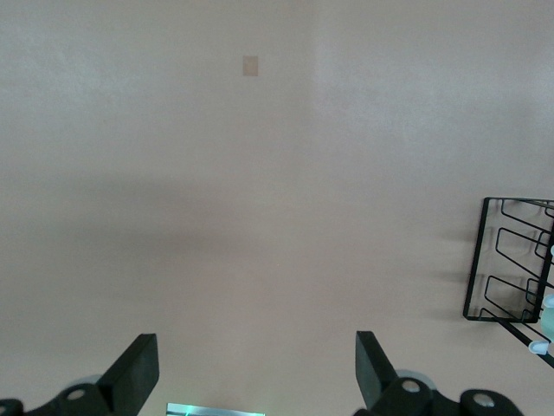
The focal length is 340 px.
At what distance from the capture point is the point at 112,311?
610 millimetres

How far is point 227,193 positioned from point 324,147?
0.177m

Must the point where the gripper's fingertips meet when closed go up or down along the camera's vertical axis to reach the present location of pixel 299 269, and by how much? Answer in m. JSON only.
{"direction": "down", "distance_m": 0.040}

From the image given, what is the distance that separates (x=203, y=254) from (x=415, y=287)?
14.97 inches

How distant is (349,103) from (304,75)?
0.083 metres

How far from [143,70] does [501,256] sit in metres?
0.674

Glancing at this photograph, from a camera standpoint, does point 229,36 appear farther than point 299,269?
No

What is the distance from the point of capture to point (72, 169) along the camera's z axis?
0.554 metres

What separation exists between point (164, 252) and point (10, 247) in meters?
0.272

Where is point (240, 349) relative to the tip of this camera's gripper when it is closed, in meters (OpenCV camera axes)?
(-0.063, 0.195, 0.460)

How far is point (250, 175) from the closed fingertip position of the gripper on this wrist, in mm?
411

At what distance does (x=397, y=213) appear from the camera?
0.568 metres

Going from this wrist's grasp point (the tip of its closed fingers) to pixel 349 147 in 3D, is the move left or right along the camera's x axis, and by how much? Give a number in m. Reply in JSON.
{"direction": "right", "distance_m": 0.123}

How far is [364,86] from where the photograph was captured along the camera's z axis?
1.718 ft

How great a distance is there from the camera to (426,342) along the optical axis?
24.39 inches

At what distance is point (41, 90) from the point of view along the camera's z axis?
52.8cm

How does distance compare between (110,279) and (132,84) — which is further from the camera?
(110,279)

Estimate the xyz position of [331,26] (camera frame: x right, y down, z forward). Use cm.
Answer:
(7.9, -28.1, 50.5)

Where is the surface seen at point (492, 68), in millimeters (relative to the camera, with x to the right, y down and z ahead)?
(331, -223, 516)

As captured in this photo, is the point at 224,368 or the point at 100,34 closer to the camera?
the point at 100,34

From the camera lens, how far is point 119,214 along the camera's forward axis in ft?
1.872

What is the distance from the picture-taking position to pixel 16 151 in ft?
1.800

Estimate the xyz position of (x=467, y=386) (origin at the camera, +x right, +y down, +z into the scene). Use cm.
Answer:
(36.1, 33.4, 63.8)

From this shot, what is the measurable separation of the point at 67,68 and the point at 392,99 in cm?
51.2

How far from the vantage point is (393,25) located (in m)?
0.504
